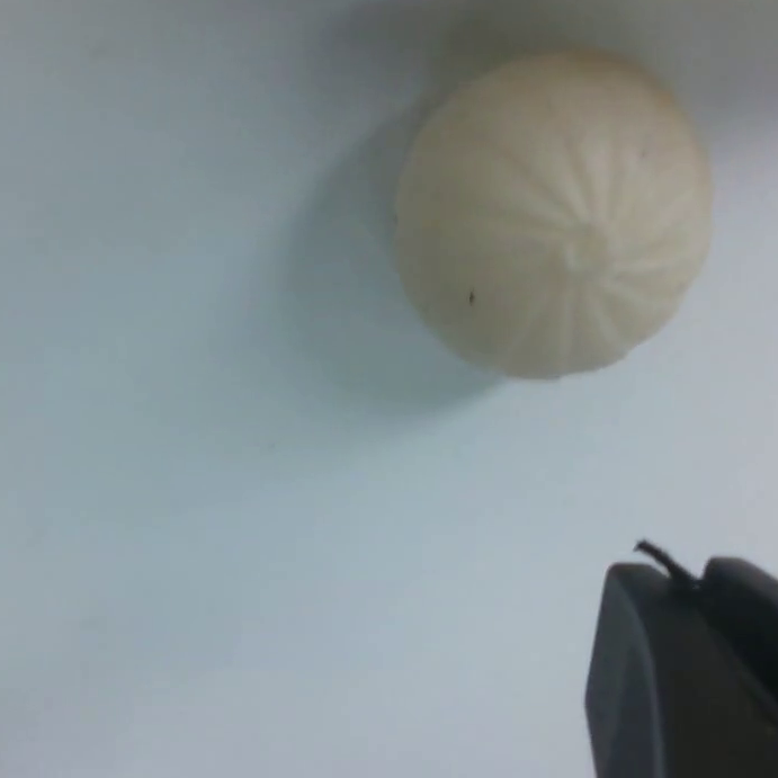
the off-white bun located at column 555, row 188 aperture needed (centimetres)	4.8
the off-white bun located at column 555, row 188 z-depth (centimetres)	15.3
